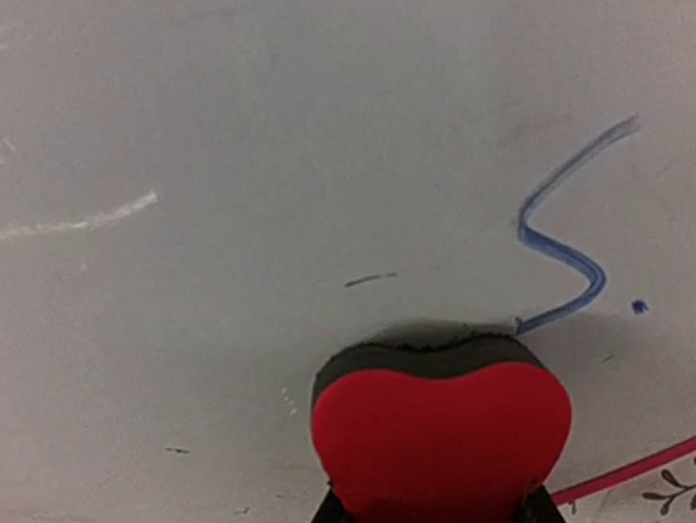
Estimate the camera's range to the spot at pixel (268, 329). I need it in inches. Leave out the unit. 3.6
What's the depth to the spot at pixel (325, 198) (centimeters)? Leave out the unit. 7.9
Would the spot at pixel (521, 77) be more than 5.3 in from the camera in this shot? no
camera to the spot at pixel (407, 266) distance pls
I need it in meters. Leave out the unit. 0.086
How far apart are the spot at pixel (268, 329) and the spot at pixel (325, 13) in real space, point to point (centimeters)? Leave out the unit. 4.8
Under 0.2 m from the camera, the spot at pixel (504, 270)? yes
